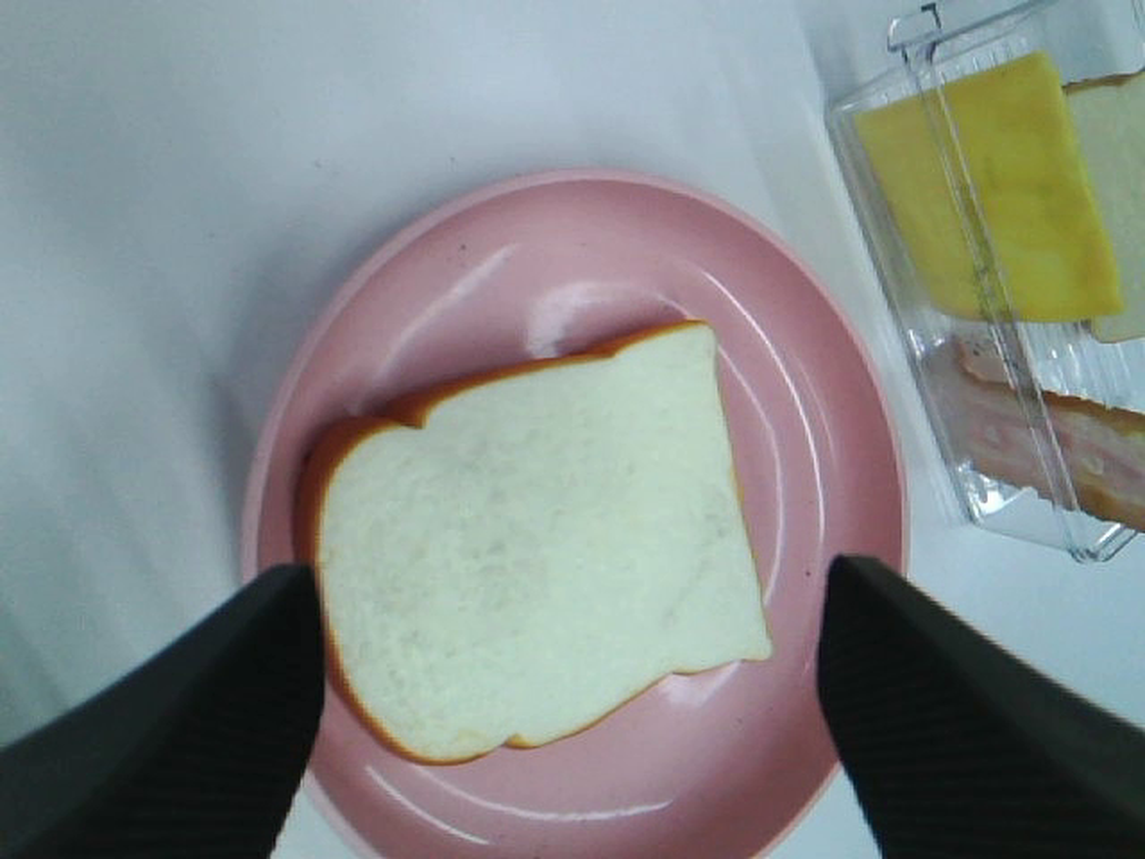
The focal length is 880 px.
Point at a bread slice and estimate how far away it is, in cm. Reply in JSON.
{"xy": [526, 537], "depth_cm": 23.8}
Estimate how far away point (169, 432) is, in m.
0.223
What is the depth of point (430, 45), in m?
0.255
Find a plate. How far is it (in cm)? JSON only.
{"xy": [550, 263], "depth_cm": 26.2}
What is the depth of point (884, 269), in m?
0.335
